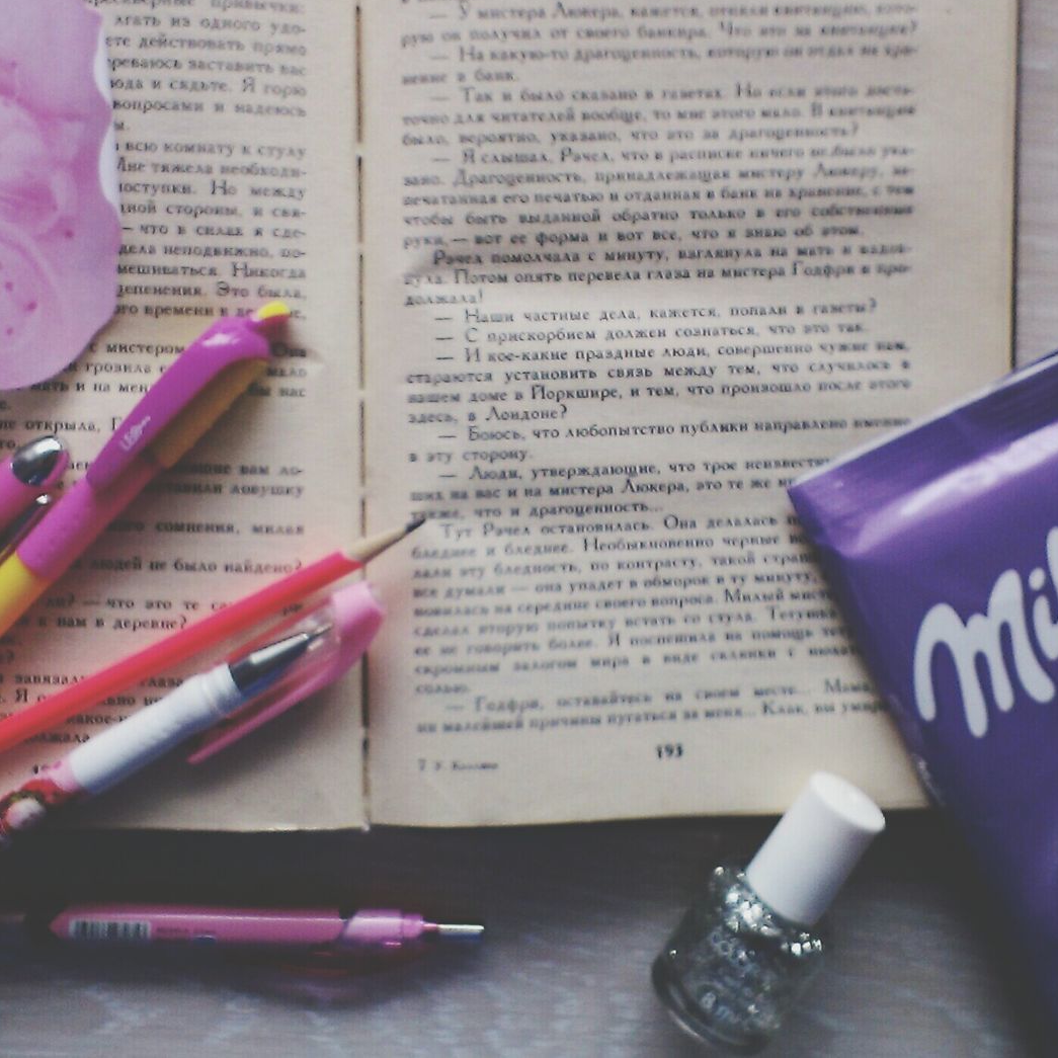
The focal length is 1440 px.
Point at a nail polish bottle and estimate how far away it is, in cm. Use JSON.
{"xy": [765, 919], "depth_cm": 30.4}
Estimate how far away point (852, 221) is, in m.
0.33
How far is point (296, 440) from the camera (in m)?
0.32
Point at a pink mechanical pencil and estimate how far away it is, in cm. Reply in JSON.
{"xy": [232, 927], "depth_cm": 31.9}
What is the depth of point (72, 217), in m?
0.32
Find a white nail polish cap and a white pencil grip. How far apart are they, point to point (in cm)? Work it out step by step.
White nail polish cap: at (814, 848), depth ≈ 30.0 cm
White pencil grip: at (154, 730), depth ≈ 31.0 cm
Difference in the image plane ≈ 14.1 cm
Depth difference = 31.0 − 30.0 = 1.0 cm
Total distance = √(difference in the image plane² + depth difference²) = √(14.1² + 1.0²) = 14.1 cm
